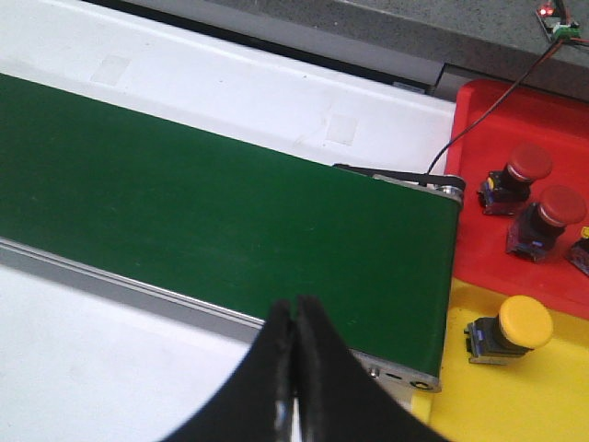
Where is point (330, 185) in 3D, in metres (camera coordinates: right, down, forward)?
(0.033, -0.021, 0.382)

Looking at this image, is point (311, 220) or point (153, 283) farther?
point (311, 220)

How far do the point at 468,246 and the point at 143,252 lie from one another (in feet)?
0.978

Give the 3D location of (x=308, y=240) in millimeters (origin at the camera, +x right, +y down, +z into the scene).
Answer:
(14, 24, 356)

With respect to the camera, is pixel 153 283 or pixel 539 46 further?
pixel 539 46

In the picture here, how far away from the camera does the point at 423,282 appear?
1.128 ft

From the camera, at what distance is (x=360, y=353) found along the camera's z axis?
0.313 metres

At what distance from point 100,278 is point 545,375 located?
1.199ft

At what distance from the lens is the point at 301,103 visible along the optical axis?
522 mm

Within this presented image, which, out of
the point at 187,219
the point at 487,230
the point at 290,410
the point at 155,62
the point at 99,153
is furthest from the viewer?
the point at 155,62

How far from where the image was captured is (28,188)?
1.191 feet

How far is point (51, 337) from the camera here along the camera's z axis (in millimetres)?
374

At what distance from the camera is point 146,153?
1.273 ft

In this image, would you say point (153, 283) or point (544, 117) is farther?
point (544, 117)

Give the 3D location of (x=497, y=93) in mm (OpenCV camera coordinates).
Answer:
(229, -130, 507)

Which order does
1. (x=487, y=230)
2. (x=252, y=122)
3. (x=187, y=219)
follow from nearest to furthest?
(x=187, y=219), (x=487, y=230), (x=252, y=122)

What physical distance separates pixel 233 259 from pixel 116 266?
0.085m

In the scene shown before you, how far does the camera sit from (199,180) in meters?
0.377

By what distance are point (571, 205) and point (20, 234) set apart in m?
0.435

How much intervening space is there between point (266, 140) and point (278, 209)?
146 mm

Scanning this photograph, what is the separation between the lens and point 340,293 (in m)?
0.335

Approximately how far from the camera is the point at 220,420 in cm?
6.5
